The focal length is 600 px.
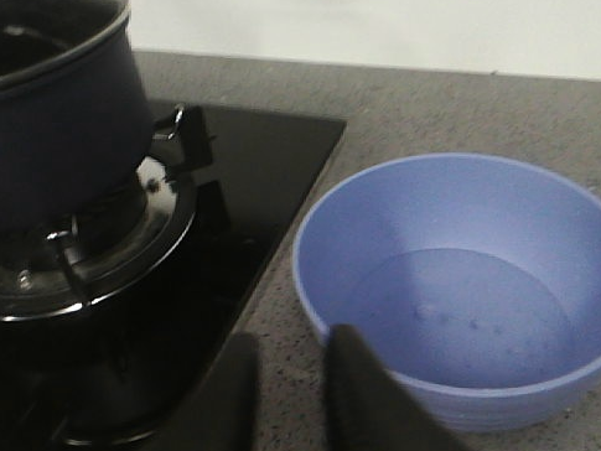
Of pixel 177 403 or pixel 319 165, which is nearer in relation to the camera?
pixel 177 403

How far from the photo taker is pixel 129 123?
1.079 ft

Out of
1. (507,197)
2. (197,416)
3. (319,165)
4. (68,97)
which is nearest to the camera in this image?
(197,416)

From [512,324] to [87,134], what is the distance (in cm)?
23.6

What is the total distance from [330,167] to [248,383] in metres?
0.366

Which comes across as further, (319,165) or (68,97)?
(319,165)

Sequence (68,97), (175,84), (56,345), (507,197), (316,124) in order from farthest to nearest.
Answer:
(175,84)
(316,124)
(56,345)
(507,197)
(68,97)

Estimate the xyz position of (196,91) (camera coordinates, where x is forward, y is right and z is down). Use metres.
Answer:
(0.561, -0.097, -0.125)

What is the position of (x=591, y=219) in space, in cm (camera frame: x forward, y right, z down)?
(28.6, 13.6, -0.3)

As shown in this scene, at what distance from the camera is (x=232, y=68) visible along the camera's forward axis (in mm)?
587

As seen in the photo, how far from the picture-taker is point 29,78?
27.4cm

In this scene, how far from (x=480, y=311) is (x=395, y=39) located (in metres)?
0.304

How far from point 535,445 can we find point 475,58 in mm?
350

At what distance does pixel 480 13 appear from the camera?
19.53 inches

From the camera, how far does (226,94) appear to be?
55.0cm

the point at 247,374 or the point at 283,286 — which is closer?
the point at 247,374

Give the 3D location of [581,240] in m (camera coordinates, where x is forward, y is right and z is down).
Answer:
(0.293, 0.134, 0.007)

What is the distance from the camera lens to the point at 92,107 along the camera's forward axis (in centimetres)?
30.3

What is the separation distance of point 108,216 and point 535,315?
25.1 centimetres

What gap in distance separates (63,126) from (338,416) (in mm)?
245

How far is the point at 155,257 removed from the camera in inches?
14.91

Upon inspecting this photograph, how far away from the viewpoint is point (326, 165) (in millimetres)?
453

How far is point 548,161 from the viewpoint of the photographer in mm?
427
